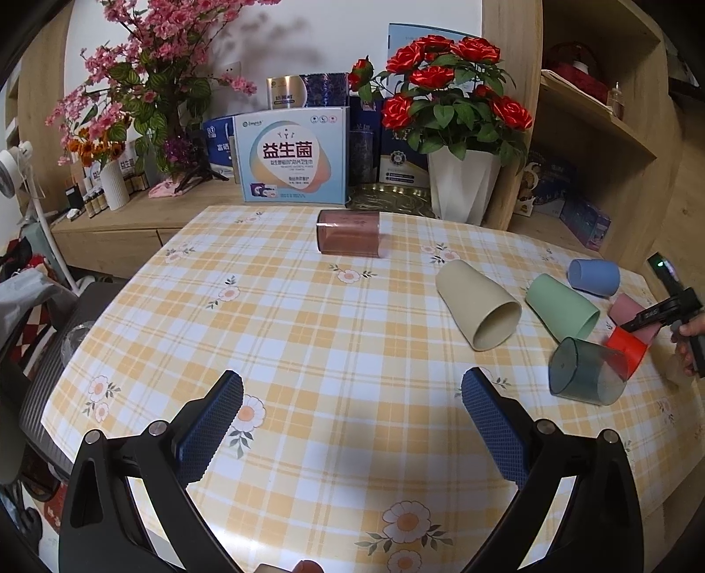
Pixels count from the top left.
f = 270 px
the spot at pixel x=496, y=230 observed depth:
19.6 inches
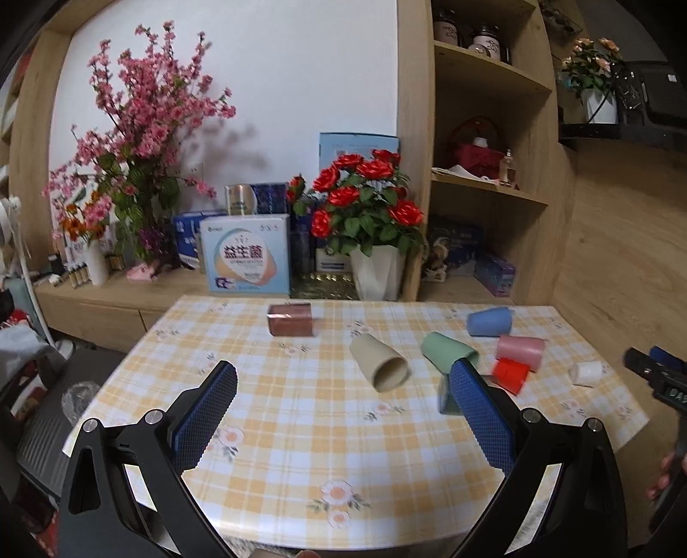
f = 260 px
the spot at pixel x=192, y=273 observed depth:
37.0 inches
